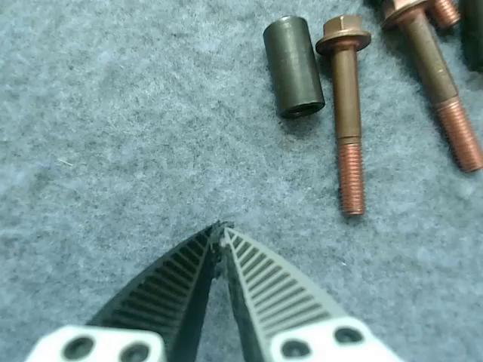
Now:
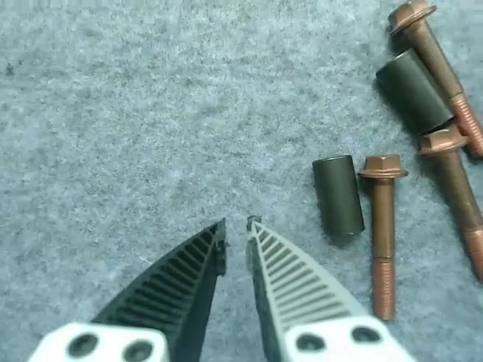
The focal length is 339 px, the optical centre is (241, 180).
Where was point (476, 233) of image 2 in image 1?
[450, 106]
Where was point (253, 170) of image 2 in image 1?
[197, 53]
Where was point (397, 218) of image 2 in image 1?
[362, 100]
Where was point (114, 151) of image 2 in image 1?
[34, 35]
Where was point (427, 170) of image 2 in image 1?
[393, 49]
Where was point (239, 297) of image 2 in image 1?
[181, 201]
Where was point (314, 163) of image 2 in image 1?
[264, 33]
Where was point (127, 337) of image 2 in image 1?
on the gripper
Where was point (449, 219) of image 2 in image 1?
[421, 101]
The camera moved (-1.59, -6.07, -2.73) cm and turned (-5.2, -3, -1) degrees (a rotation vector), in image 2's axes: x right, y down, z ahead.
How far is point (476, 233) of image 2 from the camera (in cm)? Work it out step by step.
In image 1: (450, 106)
Lens distortion: small
Without the rotation = (450, 106) rotated by (5.2, 3, 1) degrees = (483, 74)
Disparity in y = 74 - 233 = -159 px
Pixels from centre = 74 - 180 = -106 px
Depth = (focal length * move down - pixels from centre * move ahead) / disparity = (339 * (-6.07) - (-106) * (-2.73)) / (-159) = (-2057.73 - 289.38) / (-159) = -2347.11 / (-159) = 14.8 cm
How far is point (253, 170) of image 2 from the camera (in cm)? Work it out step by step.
In image 1: (197, 53)
Lens distortion: small
Without the rotation = (197, 53) rotated by (5.2, 3, 1) degrees = (216, 17)
Disparity in y = 17 - 170 = -153 px
Pixels from centre = 17 - 180 = -163 px
Depth = (focal length * move down - pixels from centre * move ahead) / disparity = (339 * (-6.07) - (-163) * (-2.73)) / (-153) = (-2057.73 - 444.99) / (-153) = -2502.72 / (-153) = 16.4 cm
